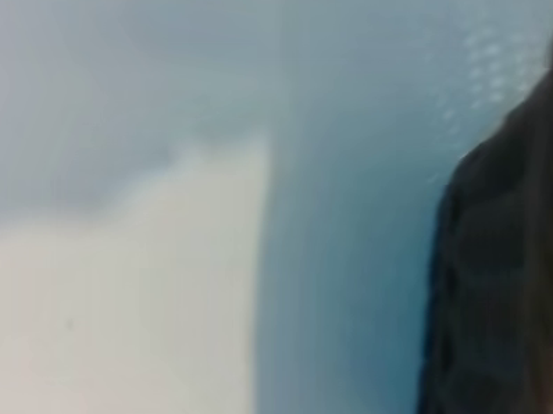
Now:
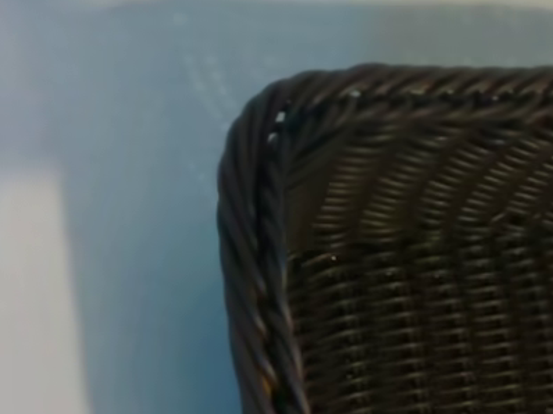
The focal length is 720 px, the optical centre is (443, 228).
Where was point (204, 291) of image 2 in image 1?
[392, 180]
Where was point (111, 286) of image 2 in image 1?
[301, 143]
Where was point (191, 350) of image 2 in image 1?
[363, 242]
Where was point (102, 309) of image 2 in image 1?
[286, 165]
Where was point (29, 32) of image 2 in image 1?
out of view
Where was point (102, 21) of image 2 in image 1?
out of view
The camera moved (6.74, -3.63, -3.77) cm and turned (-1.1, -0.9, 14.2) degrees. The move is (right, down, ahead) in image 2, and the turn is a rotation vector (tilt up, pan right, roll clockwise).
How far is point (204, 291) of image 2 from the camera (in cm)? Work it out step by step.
Match in image 1: (392, 180)
Lens distortion: small
Without the rotation = (392, 180) rotated by (1.1, 0.9, -14.2) degrees = (391, 179)
Parallax in x = 391 - 204 = 187 px
Pixels from centre = 391 - 443 = -52 px
Depth = (focal length * move right - pixels from centre * move ahead) / parallax = (720 * 6.74 - (-52) * (-3.77)) / 187 = (4852.8 - 196.04) / 187 = 4656.76 / 187 = 24.9 cm
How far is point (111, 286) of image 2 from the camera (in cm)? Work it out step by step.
Match in image 1: (301, 143)
Lens distortion: small
Without the rotation = (301, 143) rotated by (1.1, 0.9, -14.2) degrees = (294, 165)
Parallax in x = 294 - 111 = 183 px
Pixels from centre = 294 - 443 = -149 px
Depth = (focal length * move right - pixels from centre * move ahead) / parallax = (720 * 6.74 - (-149) * (-3.77)) / 183 = (4852.8 - 561.73) / 183 = 4291.07 / 183 = 23.4 cm
